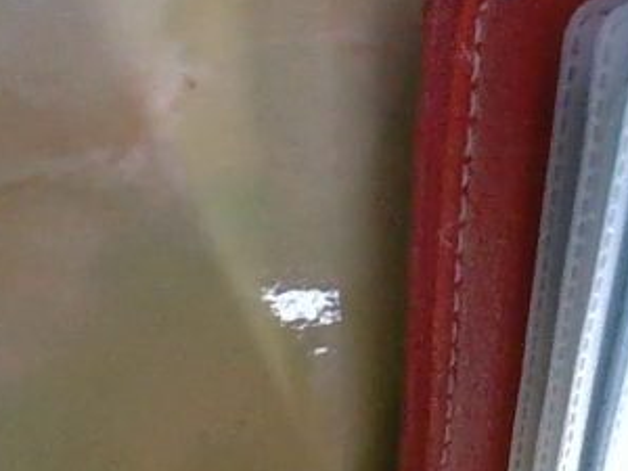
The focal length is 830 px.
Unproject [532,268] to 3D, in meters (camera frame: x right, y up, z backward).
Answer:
(0.020, -0.003, -0.073)

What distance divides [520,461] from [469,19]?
44 millimetres

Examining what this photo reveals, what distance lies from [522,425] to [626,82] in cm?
3.5

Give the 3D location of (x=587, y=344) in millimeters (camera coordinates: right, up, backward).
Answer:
(24, -10, -71)

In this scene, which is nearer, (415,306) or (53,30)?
(53,30)

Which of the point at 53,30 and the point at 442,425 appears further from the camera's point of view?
the point at 442,425

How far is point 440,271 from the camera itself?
0.231 ft

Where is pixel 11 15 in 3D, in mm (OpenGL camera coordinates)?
(-19, 13, -53)

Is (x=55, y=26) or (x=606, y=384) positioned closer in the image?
(x=55, y=26)

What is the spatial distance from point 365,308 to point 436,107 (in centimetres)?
2.0

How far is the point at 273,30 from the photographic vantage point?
62 millimetres

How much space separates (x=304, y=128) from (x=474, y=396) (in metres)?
0.031

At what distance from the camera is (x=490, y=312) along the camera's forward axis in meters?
0.074

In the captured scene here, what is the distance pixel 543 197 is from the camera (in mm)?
71

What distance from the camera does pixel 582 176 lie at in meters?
0.066

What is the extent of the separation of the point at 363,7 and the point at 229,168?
16 mm

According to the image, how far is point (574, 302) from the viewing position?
7.0cm

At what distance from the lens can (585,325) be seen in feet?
0.230

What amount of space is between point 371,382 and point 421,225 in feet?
0.061

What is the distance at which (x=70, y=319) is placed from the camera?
62 mm

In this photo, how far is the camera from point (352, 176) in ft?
0.230
